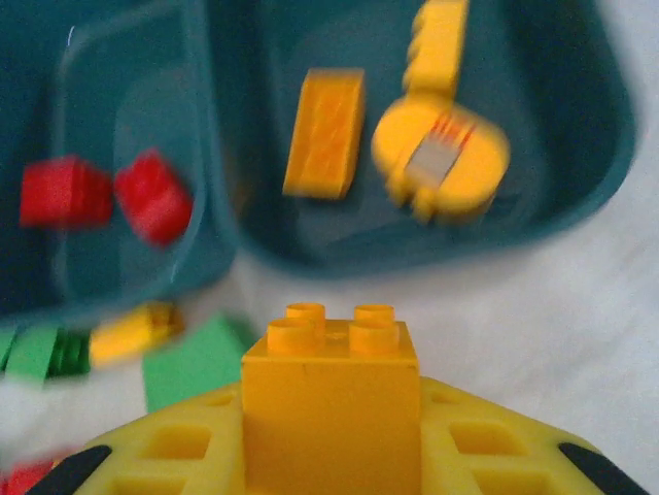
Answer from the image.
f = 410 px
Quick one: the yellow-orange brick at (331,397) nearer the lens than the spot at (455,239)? yes
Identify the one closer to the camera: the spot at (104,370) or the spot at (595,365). the spot at (595,365)
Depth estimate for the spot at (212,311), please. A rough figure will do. 9 inches
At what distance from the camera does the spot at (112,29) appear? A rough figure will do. 12 inches
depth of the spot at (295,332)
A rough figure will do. 3 inches
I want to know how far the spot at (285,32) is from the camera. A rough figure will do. 10 inches
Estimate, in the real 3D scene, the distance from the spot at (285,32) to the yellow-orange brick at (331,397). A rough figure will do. 10 inches
